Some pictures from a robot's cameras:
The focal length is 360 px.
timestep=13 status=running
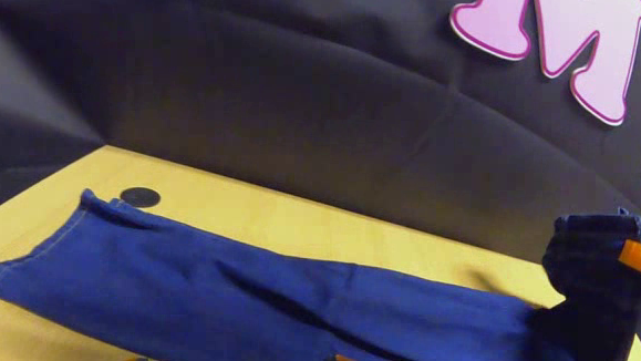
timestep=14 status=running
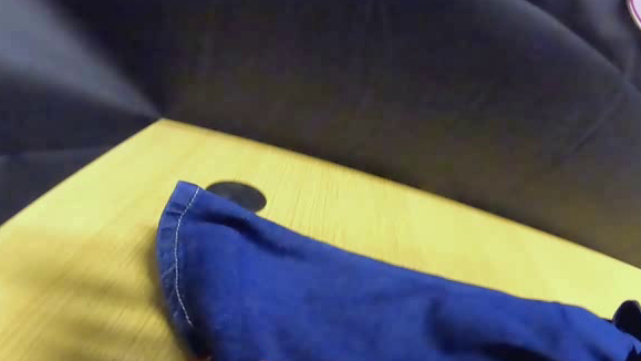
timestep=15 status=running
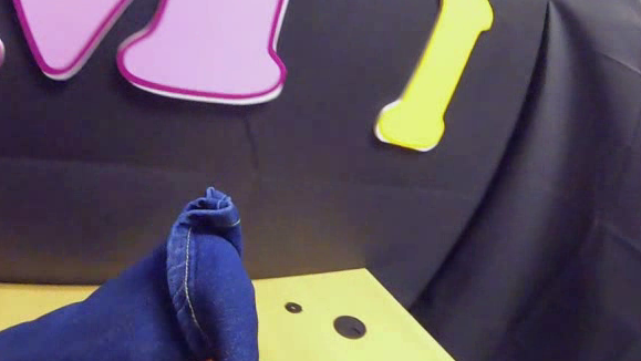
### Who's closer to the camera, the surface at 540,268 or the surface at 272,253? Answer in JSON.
{"answer": "surface at 272,253"}

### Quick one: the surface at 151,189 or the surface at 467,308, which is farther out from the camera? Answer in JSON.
{"answer": "surface at 467,308"}

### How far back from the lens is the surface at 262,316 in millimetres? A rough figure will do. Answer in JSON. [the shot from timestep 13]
{"answer_mm": 291}

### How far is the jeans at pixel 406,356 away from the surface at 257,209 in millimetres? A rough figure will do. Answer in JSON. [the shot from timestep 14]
{"answer_mm": 184}

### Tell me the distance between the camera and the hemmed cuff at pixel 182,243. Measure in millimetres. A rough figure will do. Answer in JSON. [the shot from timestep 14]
{"answer_mm": 203}

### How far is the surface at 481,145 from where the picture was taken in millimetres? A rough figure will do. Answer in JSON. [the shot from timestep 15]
{"answer_mm": 621}

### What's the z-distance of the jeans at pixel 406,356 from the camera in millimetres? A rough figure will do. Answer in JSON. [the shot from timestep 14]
{"answer_mm": 183}

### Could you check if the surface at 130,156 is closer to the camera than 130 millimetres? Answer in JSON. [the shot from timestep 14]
{"answer": false}

